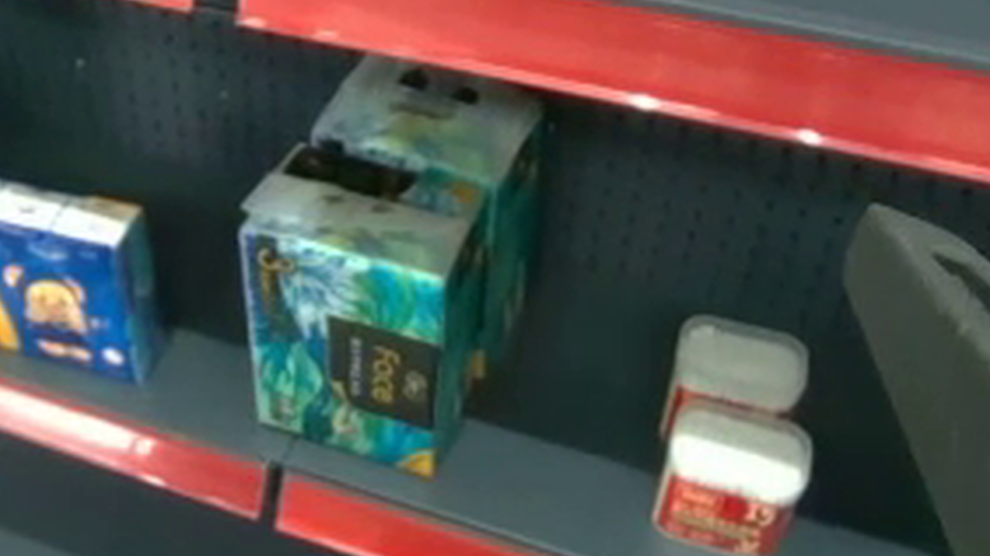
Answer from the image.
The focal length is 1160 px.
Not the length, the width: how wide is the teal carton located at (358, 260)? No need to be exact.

14 centimeters

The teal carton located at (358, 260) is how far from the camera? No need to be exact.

66 centimeters

